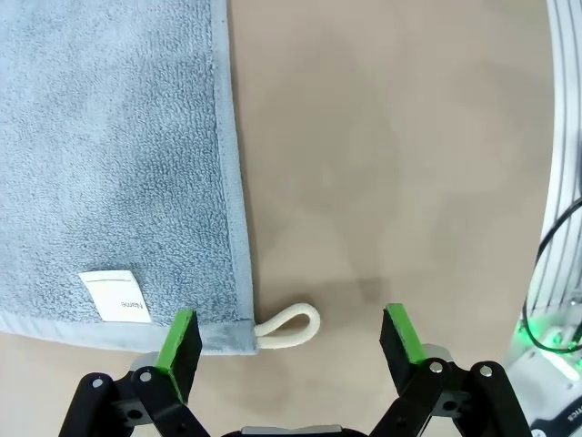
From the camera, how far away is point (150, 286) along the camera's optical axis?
0.484 feet

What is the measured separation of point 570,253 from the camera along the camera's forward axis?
1.024ft

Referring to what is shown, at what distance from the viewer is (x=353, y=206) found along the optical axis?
139 millimetres

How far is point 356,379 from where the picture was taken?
0.169m

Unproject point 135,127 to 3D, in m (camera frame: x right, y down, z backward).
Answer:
(-0.065, -0.041, -0.125)

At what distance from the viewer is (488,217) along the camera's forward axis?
0.142 metres

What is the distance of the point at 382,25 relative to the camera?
0.116m

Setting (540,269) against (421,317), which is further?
(540,269)

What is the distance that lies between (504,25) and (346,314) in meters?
0.165

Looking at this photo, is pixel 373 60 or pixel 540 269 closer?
pixel 373 60

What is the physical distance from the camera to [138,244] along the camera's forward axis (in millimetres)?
141

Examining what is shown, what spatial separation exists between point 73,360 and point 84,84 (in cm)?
16.0

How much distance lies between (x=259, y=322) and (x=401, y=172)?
0.097 meters

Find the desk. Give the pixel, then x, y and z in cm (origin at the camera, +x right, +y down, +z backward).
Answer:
(408,137), at (5.1, -3.7, -13.1)

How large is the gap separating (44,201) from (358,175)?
0.152 metres

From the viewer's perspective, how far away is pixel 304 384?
168 mm

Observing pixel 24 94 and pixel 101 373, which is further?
pixel 24 94

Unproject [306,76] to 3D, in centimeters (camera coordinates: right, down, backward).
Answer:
(0.7, -5.9, -12.2)
